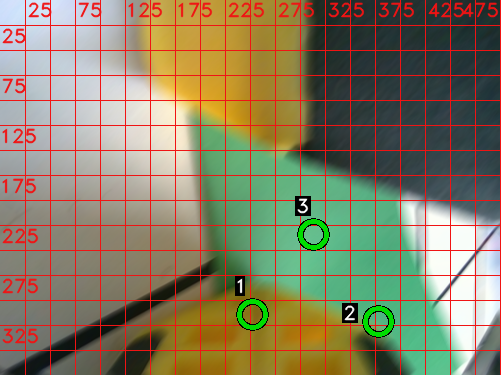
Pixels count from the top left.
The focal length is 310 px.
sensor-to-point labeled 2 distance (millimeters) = 144
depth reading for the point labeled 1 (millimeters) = 72
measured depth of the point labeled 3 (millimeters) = 109
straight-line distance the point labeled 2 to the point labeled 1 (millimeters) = 98
